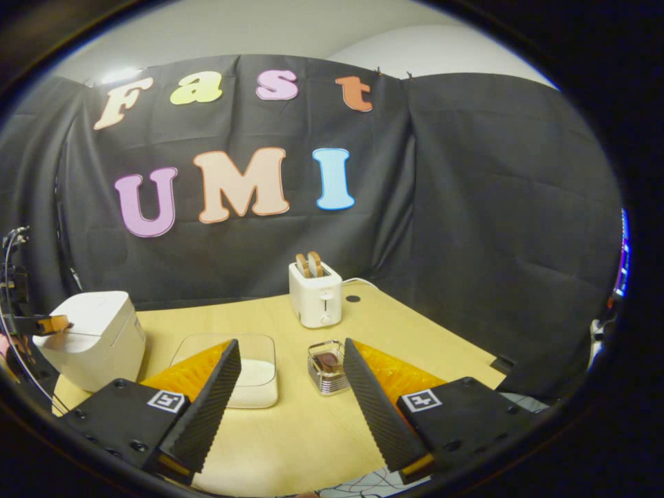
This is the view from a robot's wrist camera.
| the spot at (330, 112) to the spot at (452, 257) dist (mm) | 257 |
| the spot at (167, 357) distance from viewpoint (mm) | 102 |
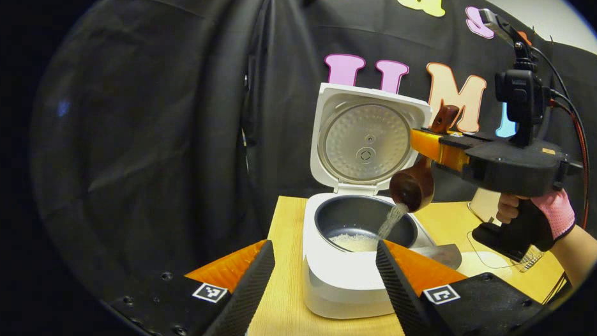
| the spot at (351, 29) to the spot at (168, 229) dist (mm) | 873 |
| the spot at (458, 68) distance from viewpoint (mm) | 509 |
